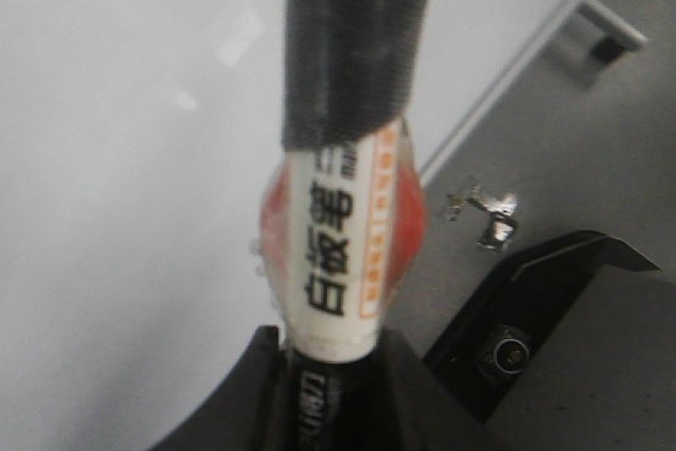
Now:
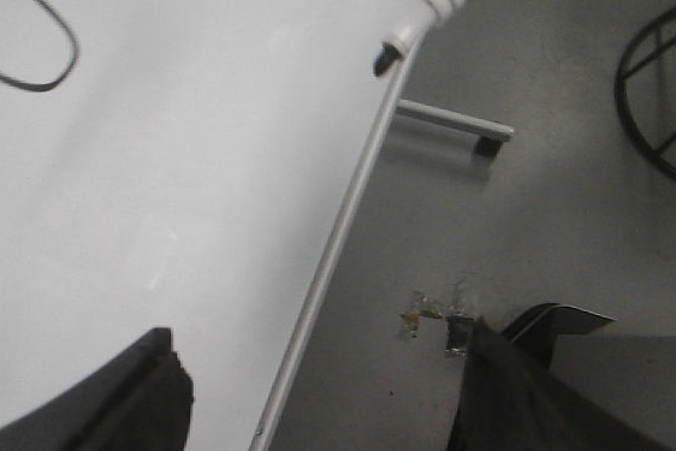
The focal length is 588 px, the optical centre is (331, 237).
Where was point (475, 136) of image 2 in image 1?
[600, 34]
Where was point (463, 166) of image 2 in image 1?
[571, 62]
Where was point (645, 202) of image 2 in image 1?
out of view
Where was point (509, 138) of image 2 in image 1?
[637, 49]
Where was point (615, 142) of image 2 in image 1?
out of view
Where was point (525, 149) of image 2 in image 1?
[642, 67]
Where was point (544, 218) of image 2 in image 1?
[629, 147]
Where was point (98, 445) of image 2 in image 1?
on the gripper
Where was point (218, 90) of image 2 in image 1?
out of view
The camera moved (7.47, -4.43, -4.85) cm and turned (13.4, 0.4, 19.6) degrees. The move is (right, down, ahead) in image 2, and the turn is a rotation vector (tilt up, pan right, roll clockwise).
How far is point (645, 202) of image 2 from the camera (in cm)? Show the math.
In image 1: out of view, so can't triangulate
Depth by eye ≈ 117.8 cm
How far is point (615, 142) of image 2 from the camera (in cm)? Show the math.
In image 1: out of view, so can't triangulate
Depth by eye ≈ 122.5 cm
